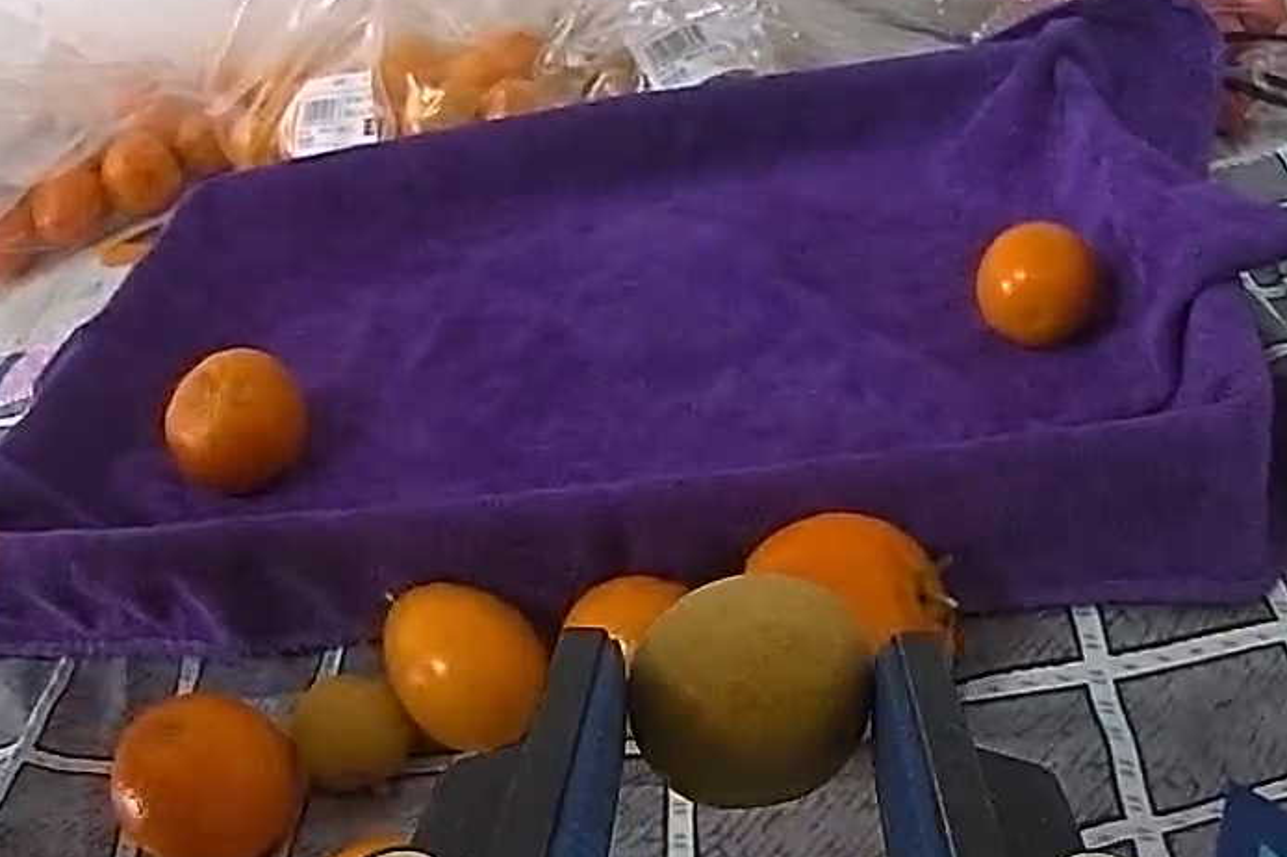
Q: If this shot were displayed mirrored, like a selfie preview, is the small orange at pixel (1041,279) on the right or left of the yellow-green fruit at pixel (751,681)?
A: left
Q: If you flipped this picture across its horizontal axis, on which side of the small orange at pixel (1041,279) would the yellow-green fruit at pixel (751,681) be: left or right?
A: left
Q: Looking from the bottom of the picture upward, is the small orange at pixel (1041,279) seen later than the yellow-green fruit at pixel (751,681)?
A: yes
